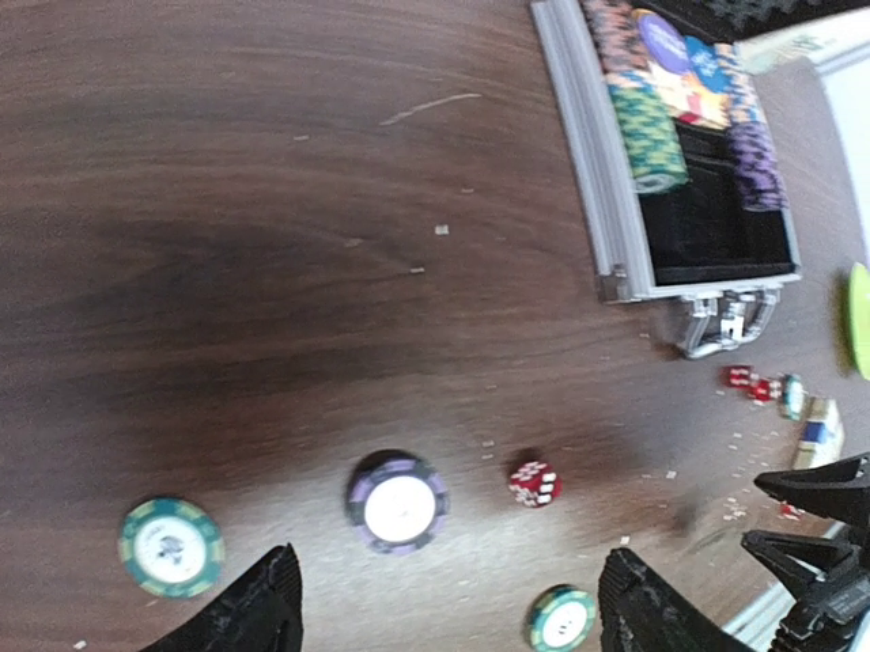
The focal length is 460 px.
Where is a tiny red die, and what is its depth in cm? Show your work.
Position in the image: (534, 481)
Opposite edges: (520, 466), (549, 503)
Apparent size = √((549 − 520)² + (503 − 466)²) = 47 px
True size ≈ 2.1 cm
Distance from the camera = focal length × true size / apparent size = 460 × 2.1 / 47 = 20.6 cm
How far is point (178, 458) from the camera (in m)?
0.142
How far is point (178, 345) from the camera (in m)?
0.146
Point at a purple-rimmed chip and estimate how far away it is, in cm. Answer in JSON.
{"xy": [397, 500], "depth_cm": 16.9}
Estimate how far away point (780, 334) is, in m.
0.320
